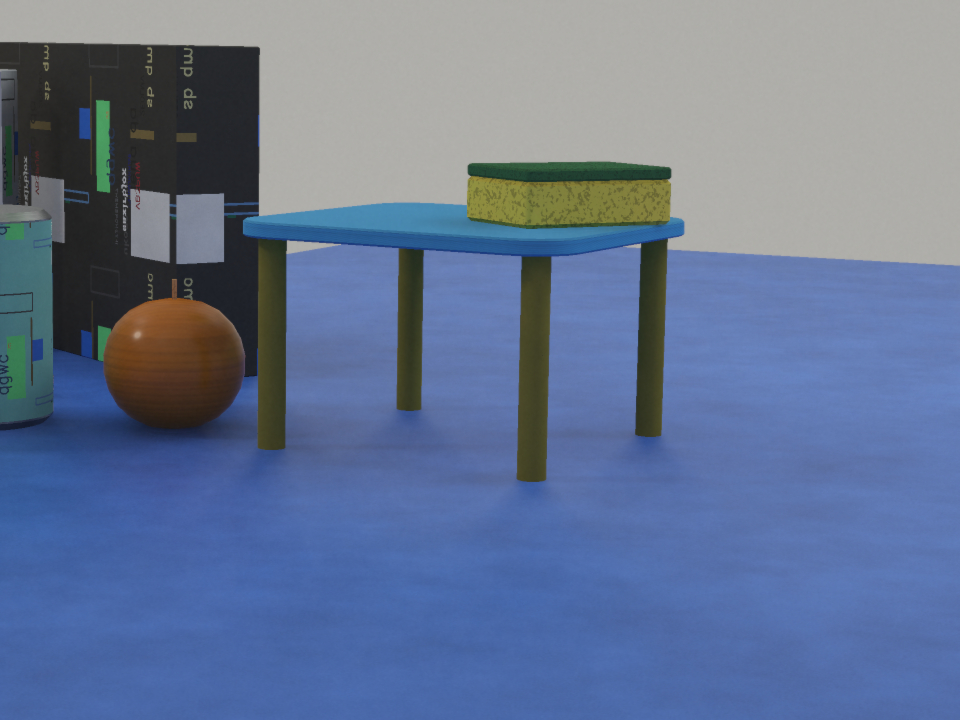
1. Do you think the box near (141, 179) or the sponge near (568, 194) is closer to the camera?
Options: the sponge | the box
the sponge
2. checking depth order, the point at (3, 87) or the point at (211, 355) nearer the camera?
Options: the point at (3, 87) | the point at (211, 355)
the point at (211, 355)
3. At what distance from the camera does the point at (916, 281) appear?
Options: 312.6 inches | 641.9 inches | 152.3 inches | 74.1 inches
74.1 inches
